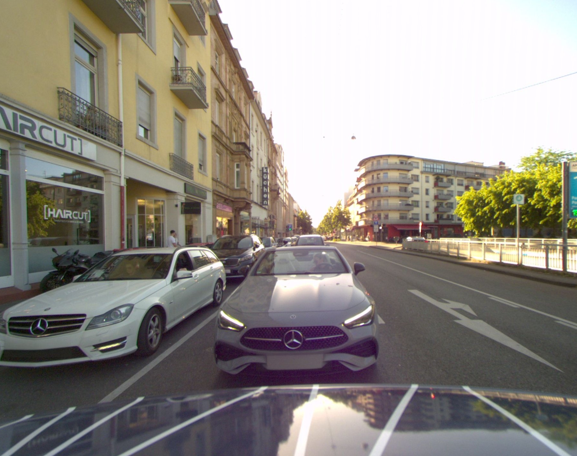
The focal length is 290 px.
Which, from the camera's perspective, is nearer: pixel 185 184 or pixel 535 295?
pixel 535 295

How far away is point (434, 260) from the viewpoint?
58.4ft

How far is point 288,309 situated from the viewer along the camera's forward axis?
10.3 ft

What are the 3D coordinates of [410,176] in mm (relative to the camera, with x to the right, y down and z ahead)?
(26355, -11096, 60636)

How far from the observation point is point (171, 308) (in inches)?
186

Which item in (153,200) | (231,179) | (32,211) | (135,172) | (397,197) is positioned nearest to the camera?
(135,172)

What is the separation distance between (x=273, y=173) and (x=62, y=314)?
4668 centimetres

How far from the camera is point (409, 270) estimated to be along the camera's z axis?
12.9 meters

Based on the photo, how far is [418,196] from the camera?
6133 cm

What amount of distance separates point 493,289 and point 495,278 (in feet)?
9.19

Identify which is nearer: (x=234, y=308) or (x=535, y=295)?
(x=234, y=308)

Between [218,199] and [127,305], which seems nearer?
[127,305]

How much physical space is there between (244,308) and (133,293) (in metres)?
2.03

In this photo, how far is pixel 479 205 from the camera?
3036 centimetres

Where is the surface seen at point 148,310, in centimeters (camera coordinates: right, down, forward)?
(-191, 115, 422)

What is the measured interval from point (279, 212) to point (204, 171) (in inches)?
1493

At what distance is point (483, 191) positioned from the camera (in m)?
30.2

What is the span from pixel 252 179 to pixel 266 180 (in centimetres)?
467

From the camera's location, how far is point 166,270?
5627mm

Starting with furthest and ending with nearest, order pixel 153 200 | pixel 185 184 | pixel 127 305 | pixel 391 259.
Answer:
1. pixel 391 259
2. pixel 185 184
3. pixel 153 200
4. pixel 127 305

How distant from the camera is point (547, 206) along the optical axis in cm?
2324

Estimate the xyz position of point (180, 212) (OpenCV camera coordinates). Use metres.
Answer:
(-5.31, -0.72, 15.28)

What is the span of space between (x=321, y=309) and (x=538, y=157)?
175 ft
